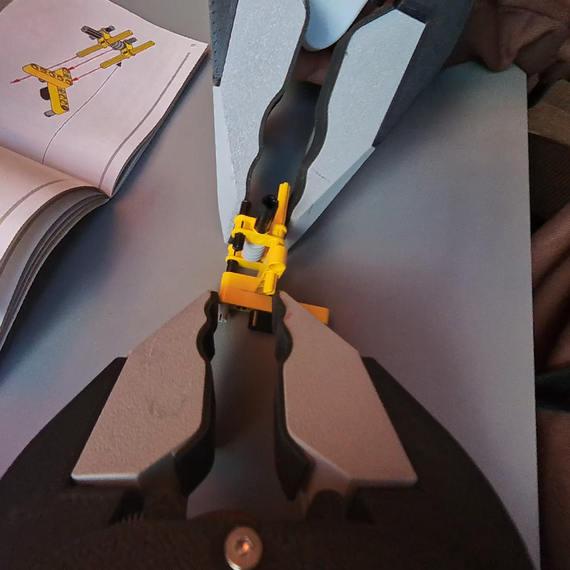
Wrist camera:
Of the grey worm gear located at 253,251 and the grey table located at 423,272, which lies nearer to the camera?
The grey worm gear
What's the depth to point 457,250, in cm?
About 21.0 cm
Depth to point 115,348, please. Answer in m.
About 0.133 m
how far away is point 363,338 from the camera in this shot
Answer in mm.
About 170 mm
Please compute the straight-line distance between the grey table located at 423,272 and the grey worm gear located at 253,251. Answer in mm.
About 107 mm
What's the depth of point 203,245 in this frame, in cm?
About 16.4 cm
